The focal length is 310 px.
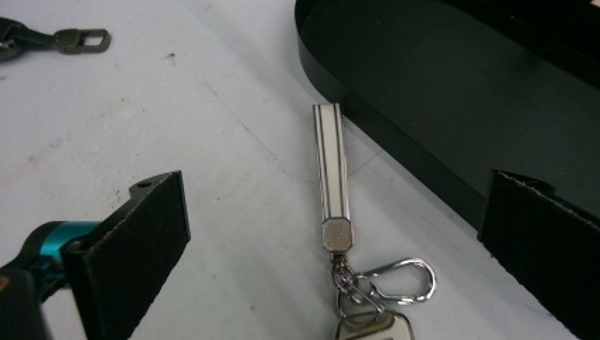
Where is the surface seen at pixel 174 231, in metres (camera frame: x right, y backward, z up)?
(-0.034, -0.084, -0.017)

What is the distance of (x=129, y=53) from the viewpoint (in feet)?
0.790

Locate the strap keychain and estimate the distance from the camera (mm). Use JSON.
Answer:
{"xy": [333, 170], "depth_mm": 178}

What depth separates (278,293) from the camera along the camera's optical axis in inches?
6.29

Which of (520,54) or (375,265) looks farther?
(520,54)

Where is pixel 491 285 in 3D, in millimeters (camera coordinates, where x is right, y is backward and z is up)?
(97, -155, -59)

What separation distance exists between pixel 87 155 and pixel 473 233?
0.796 ft

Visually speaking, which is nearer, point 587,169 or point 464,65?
point 587,169

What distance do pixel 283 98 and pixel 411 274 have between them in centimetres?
13.5

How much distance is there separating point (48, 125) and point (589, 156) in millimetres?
350

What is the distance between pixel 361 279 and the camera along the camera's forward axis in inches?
6.28

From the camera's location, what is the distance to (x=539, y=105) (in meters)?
0.196

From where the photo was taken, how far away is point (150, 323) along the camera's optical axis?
0.516 feet

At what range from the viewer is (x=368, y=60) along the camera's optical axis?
22.1 centimetres

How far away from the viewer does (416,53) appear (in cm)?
22.0

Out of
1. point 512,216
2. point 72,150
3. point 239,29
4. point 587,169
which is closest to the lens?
point 512,216

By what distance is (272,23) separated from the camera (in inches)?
9.61
